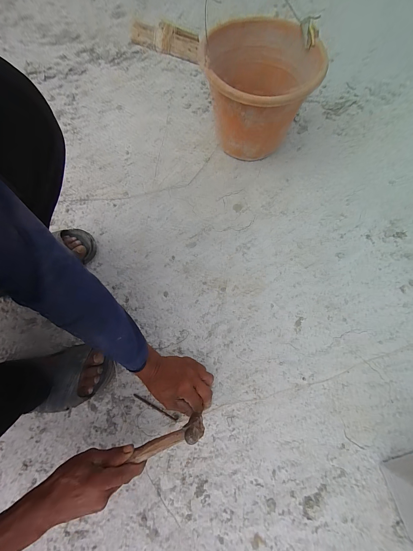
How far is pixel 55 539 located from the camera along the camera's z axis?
1.257ft

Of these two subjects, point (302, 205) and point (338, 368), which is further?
point (302, 205)

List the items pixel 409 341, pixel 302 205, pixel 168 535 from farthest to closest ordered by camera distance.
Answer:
pixel 302 205
pixel 409 341
pixel 168 535

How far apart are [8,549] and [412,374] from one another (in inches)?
26.72

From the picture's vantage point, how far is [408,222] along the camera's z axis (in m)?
0.56

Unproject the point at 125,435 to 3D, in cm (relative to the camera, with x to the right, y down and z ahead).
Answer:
(-15.4, 30.2, 42.6)

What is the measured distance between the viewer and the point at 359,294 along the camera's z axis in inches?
19.56

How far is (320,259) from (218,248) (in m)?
0.24

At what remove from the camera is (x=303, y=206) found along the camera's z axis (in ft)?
1.91

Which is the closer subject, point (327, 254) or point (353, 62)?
point (327, 254)

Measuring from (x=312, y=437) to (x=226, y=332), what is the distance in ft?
0.80

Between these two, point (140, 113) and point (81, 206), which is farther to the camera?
point (140, 113)

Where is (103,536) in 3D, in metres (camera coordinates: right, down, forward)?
(-0.173, 0.440, 0.380)

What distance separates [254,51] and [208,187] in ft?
1.18

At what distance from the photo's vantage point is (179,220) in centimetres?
58.8

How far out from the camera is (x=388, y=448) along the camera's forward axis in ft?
1.33

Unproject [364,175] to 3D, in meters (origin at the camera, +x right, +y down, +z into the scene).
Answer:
(0.426, -0.268, 0.607)

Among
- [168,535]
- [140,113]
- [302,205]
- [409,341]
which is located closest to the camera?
[168,535]

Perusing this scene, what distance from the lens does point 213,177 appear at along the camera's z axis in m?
0.63

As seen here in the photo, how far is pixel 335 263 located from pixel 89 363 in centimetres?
57.9

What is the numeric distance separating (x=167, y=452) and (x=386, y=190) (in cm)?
79.8

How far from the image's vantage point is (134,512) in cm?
38.8

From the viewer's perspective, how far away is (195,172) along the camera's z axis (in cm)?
63.3
